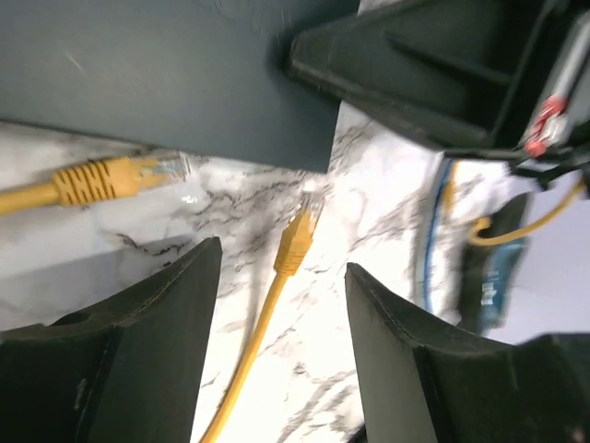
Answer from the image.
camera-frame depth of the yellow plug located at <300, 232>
17.2 cm

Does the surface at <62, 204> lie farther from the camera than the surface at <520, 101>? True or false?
False

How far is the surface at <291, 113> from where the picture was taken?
14.3 cm

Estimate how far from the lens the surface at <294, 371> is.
23.6 cm

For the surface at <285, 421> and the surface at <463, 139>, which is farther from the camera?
The surface at <285, 421>

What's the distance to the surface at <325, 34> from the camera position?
12.6 cm

